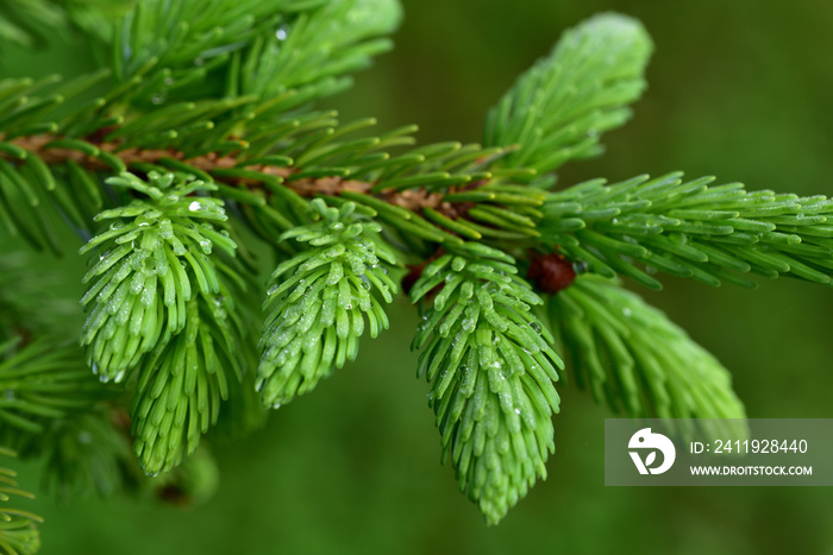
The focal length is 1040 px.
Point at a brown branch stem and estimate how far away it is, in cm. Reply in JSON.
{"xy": [229, 163], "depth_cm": 17.4}
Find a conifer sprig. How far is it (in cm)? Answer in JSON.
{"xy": [487, 374], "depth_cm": 15.0}
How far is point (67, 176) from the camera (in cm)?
17.9
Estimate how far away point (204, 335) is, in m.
0.155
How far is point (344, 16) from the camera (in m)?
0.191
